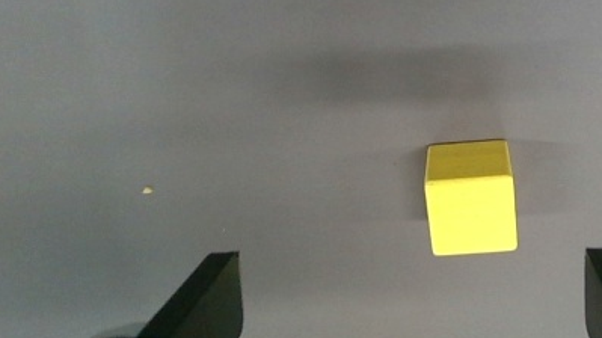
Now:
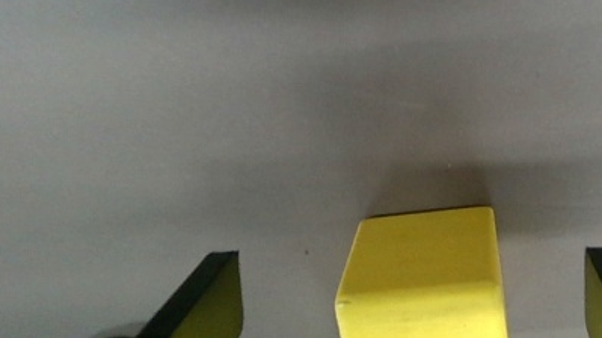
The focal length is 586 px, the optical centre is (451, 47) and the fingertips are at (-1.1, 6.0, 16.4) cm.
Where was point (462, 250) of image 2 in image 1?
[491, 161]
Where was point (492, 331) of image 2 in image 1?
[508, 200]
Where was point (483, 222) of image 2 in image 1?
[502, 148]
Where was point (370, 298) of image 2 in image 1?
[443, 182]
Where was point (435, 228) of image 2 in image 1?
[474, 150]
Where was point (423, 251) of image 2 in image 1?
[469, 161]
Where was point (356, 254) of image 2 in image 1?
[431, 163]
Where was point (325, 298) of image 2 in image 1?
[410, 191]
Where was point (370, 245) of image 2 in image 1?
[437, 158]
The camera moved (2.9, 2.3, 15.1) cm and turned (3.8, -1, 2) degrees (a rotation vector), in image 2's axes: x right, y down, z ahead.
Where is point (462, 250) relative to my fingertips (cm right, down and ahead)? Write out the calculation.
Match in image 1: (491, 161)
Lens distortion: small
Without the rotation = (491, 161) rotated by (-3.8, 1, -2) degrees = (507, 200)
Disparity in y = 200 - 250 = -50 px
Pixels from centre = 200 - 47 = 153 px
Depth = (focal length * move down - pixels from centre * move ahead) / disparity = (586 * 2.3 - 153 * 15.1) / (-50) = (1347.8 - 2310.3) / (-50) = -962.5 / (-50) = 19.2 cm
Right of the camera = (x - centre x) * depth / focal length = (462 - 451) * 19.2 / 586 = 0.4 cm
Down from the camera = (y - centre y) * depth / focal length = (250 - 47) * 19.2 / 586 = 6.7 cm
From the fingertips = (right, down, depth) - fingertips = (0.4, 6.7, 19.2) - (-1.1, 6.0, 16.4) = (1.5, 0.7, 2.8) cm
Between the fingers? no
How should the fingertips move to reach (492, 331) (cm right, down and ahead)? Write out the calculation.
Match in image 1: (508, 200)
Lens distortion: small
Without the rotation = (508, 200) rotated by (-3.8, 1, -2) degrees = (526, 240)
Disparity in y = 240 - 331 = -91 px
Pixels from centre = 240 - 47 = 193 px
Depth = (focal length * move down - pixels from centre * move ahead) / disparity = (586 * 2.3 - 193 * 15.1) / (-91) = (1347.8 - 2914.3) / (-91) = -1566.5 / (-91) = 17.2 cm
Right of the camera = (x - centre x) * depth / focal length = (492 - 451) * 17.2 / 586 = 1.2 cm
Down from the camera = (y - centre y) * depth / focal length = (331 - 47) * 17.2 / 586 = 8.3 cm
From the fingertips = (right, down, depth) - fingertips = (1.2, 8.3, 17.2) - (-1.1, 6.0, 16.4) = (2.3, 2.3, 0.8) cm
Between the fingers? no
